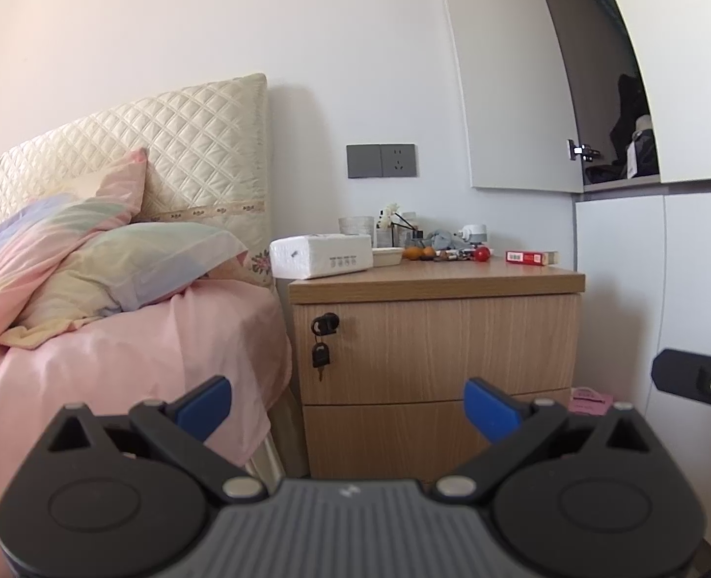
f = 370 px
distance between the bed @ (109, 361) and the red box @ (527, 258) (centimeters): 61.7
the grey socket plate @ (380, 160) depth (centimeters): 88.4
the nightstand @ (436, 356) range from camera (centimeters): 47.0
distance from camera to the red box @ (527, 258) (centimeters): 58.4
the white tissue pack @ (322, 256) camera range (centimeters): 50.7
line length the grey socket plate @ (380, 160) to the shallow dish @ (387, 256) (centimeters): 34.7
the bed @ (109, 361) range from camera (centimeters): 24.5
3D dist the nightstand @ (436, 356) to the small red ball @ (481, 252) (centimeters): 29.5
